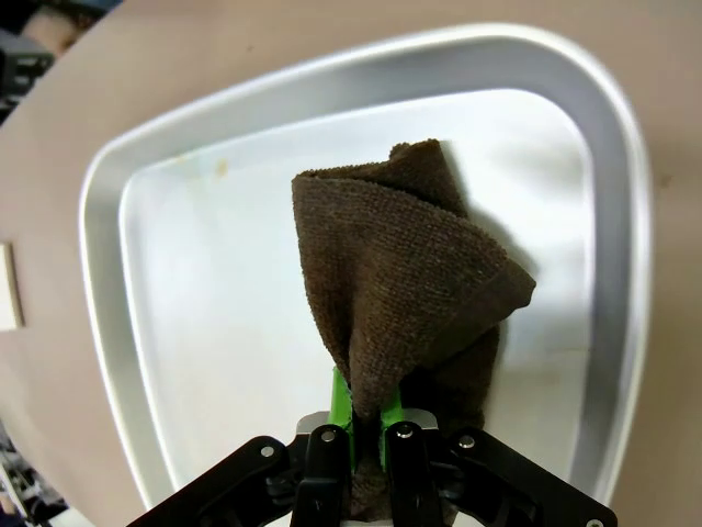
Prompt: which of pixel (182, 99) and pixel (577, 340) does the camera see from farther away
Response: Pixel (182, 99) is farther.

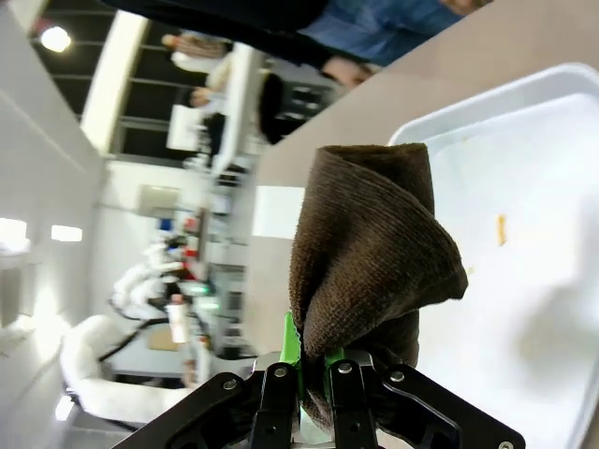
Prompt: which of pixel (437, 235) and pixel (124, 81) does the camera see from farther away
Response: Pixel (124, 81) is farther.

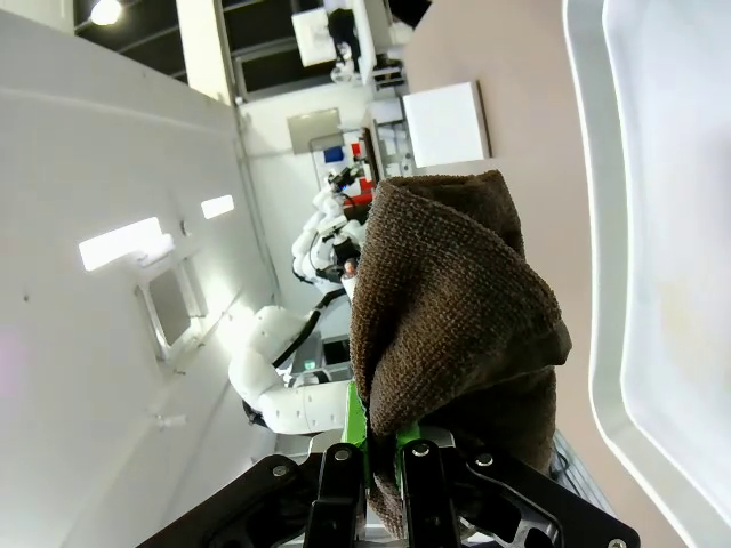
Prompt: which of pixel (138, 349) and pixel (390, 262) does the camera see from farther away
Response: Pixel (138, 349) is farther.

